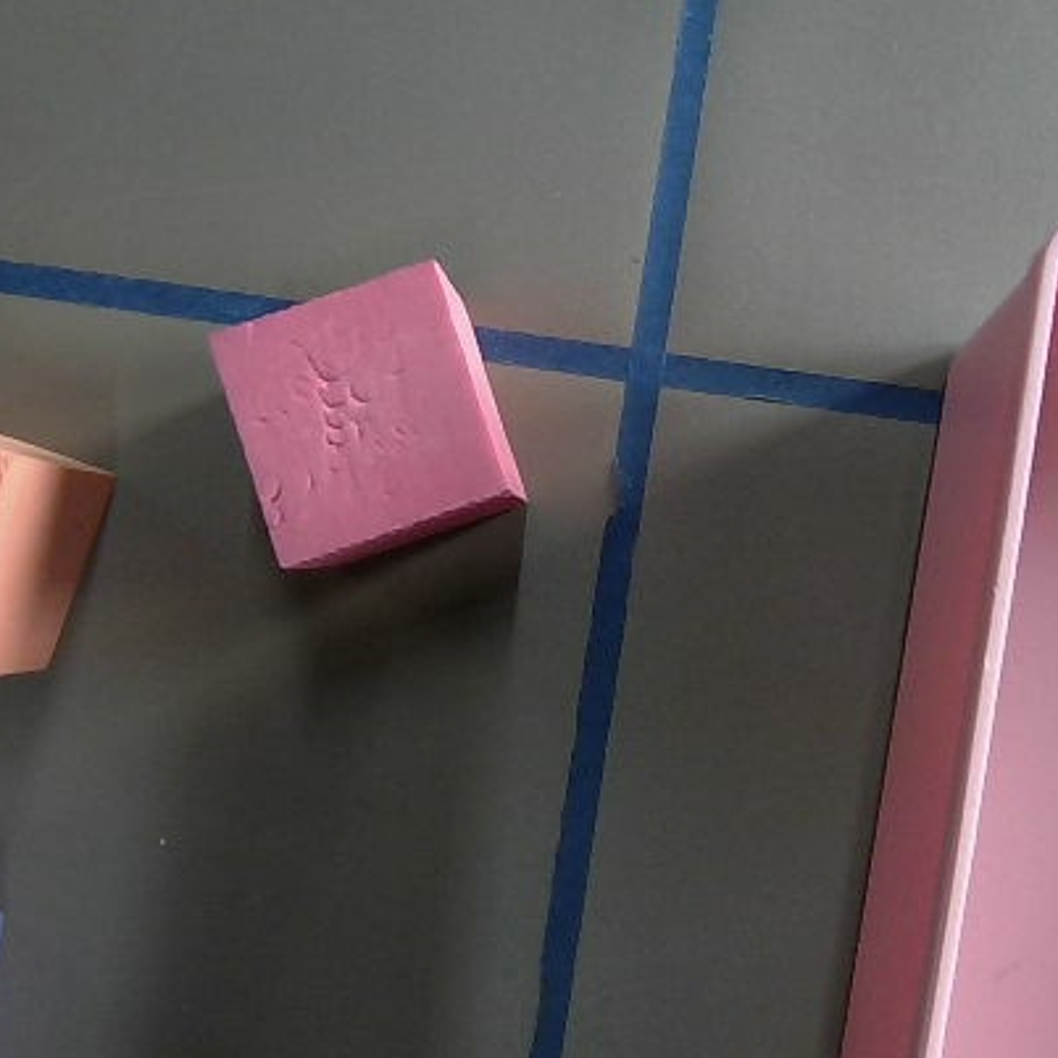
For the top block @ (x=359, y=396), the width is 6.2 centimeters.
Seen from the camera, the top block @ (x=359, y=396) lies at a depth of 30.1 centimeters.
